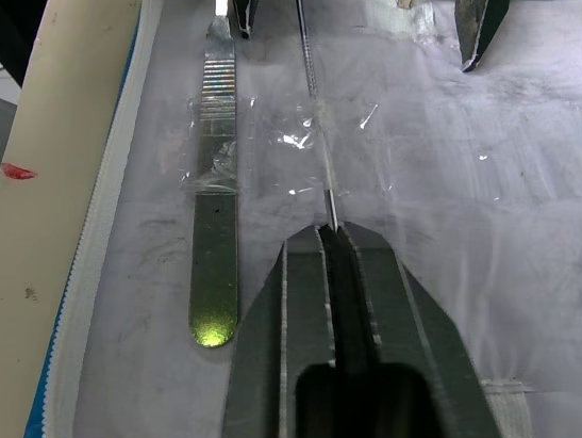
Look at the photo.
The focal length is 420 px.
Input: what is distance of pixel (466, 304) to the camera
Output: Roughly 0.102 m.
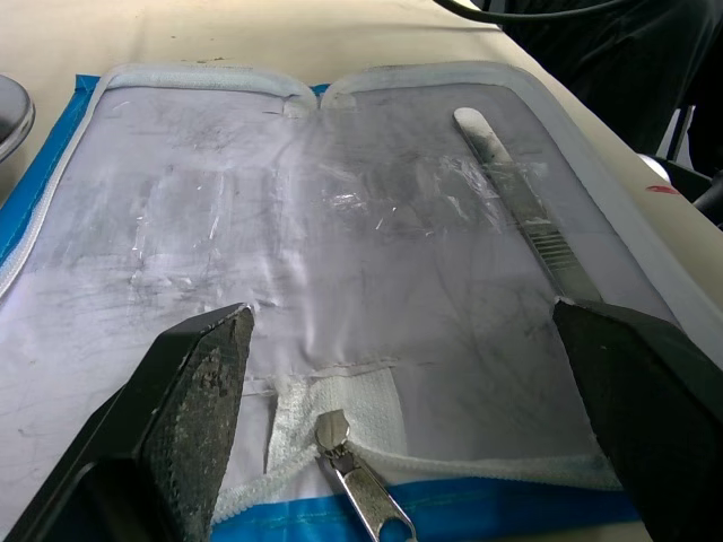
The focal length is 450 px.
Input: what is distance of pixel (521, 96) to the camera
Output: Roughly 0.179 m.
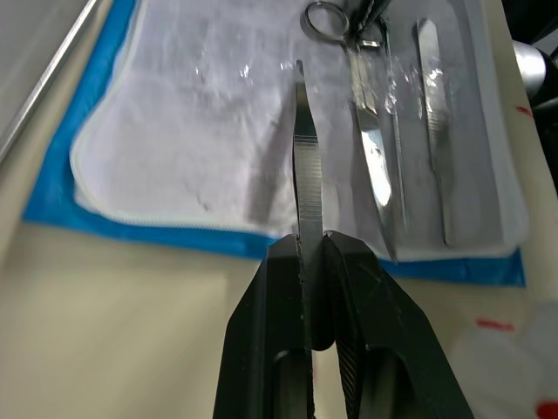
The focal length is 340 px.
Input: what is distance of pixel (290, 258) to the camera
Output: Roughly 0.078 m.
